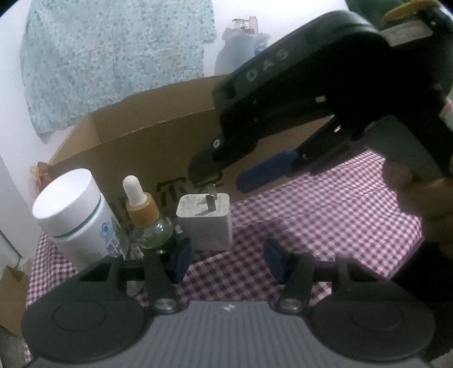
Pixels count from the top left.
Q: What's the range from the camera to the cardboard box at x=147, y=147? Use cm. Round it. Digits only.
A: 17
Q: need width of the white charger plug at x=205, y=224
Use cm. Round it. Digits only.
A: 4
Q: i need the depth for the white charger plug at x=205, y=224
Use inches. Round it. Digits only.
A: 7
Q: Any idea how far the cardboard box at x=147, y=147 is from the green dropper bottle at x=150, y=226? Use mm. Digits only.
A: 68
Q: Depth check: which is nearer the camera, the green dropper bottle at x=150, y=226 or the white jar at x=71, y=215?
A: white jar
